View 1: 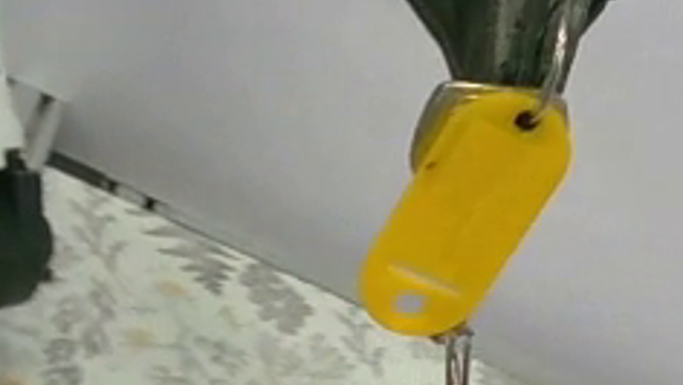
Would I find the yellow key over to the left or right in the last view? right
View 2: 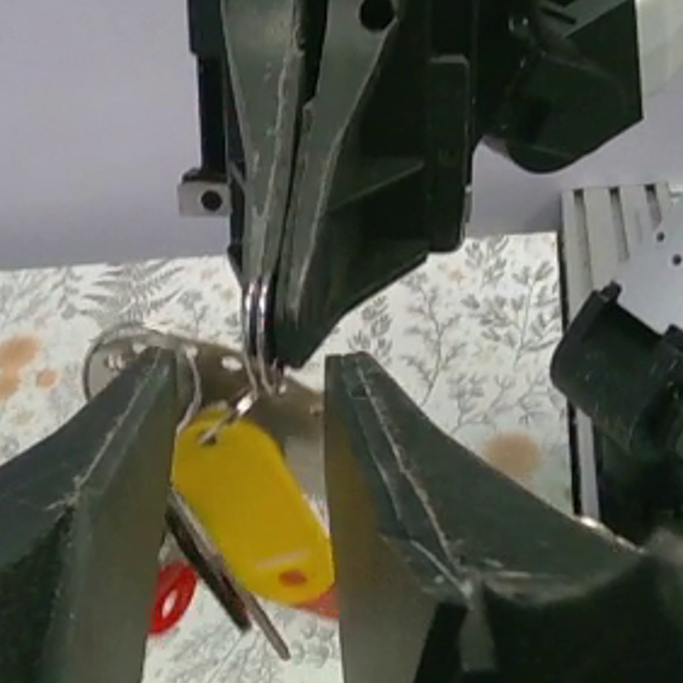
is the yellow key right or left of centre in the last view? left
